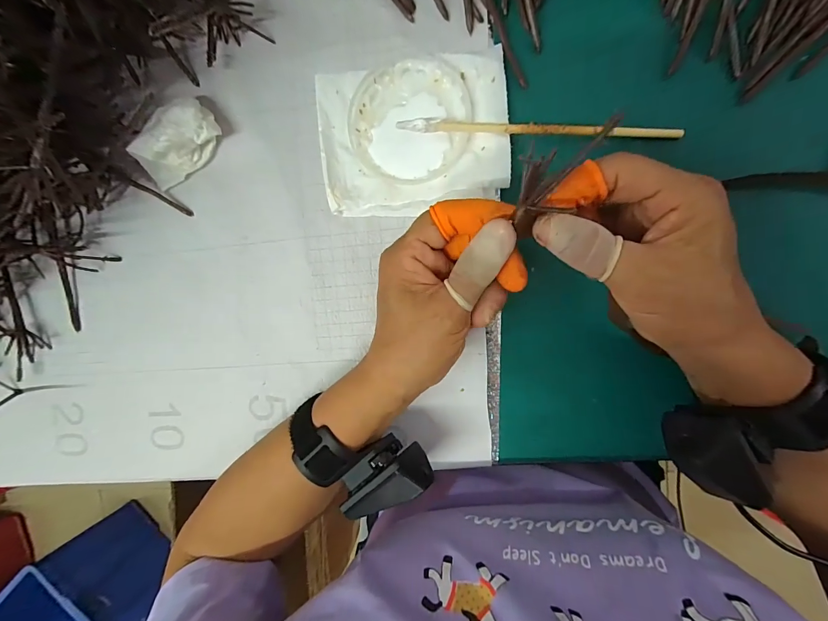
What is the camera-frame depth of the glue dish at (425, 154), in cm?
25.9
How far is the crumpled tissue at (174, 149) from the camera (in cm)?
27.0
